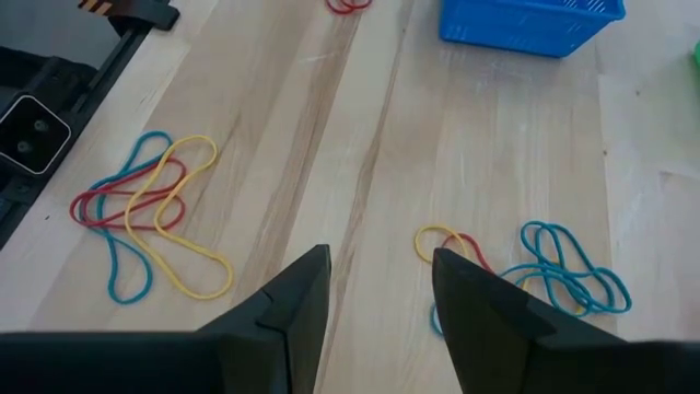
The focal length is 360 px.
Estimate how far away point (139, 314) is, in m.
0.225
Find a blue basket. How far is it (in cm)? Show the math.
Location: (545, 27)
Endpoints: (440, 29), (601, 29)
Size in pixels = 601 − 440 = 161 px
Actual size ≈ 13.4 cm
Depth = focal length × actual size / size in pixels = 360 × 13.4 / 161 = 30.0 cm
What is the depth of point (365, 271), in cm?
24.5
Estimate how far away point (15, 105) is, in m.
0.225
